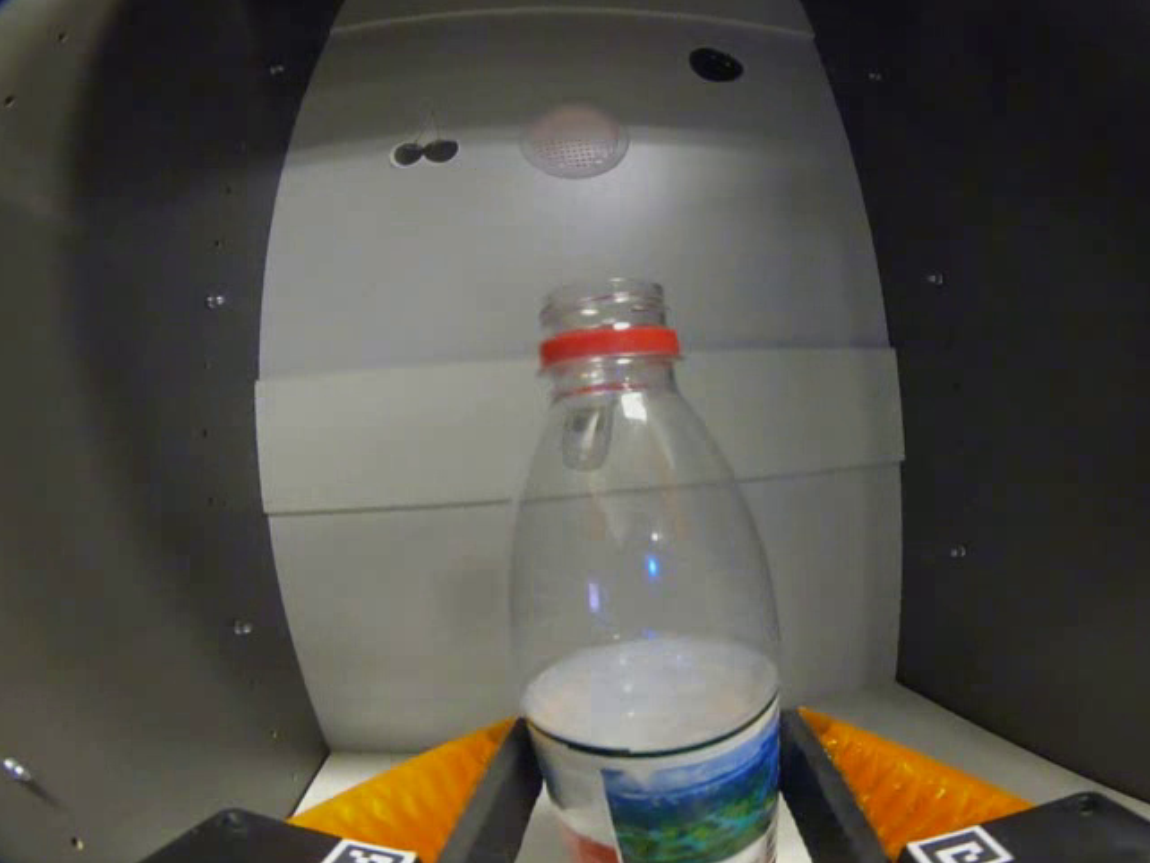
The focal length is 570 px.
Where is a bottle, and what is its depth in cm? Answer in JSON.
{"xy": [643, 598], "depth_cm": 11.1}
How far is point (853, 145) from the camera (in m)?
0.321
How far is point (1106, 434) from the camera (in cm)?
17.6
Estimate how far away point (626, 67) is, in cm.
30.0
